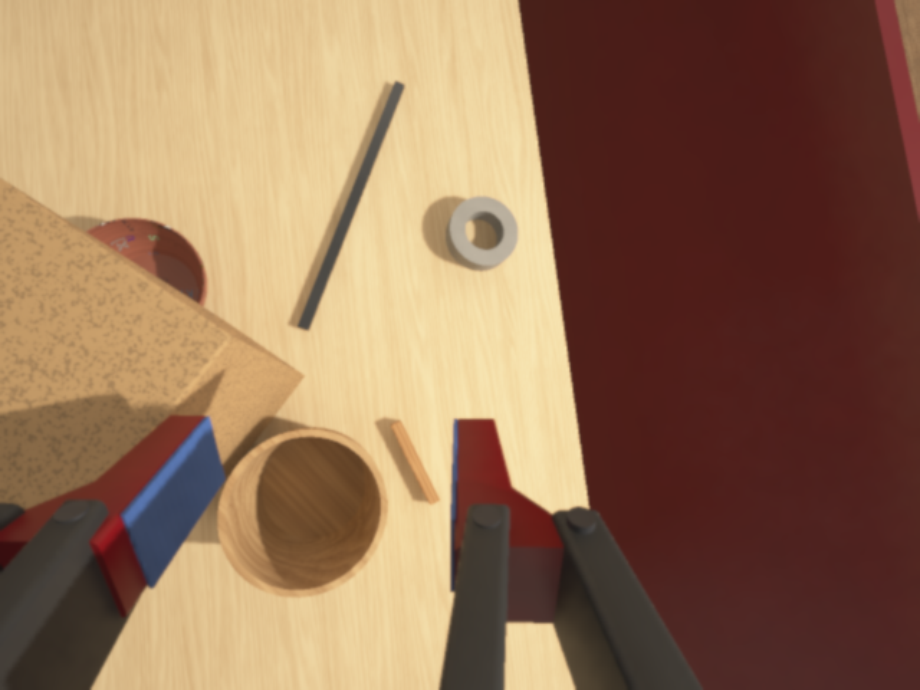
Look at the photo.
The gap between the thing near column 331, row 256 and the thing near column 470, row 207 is 0.071m.
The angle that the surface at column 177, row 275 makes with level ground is 0 degrees.
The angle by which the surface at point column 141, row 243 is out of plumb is 28 degrees.
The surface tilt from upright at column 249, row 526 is 4 degrees.
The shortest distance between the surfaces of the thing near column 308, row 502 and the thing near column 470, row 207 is 0.162m.
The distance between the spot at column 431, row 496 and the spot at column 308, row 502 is 0.090m.
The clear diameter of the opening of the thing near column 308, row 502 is 0.084m.
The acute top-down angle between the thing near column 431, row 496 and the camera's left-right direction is 63 degrees.
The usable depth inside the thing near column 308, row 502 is 0.081m.
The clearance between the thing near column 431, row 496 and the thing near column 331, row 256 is 0.094m.
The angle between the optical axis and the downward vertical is 15 degrees.
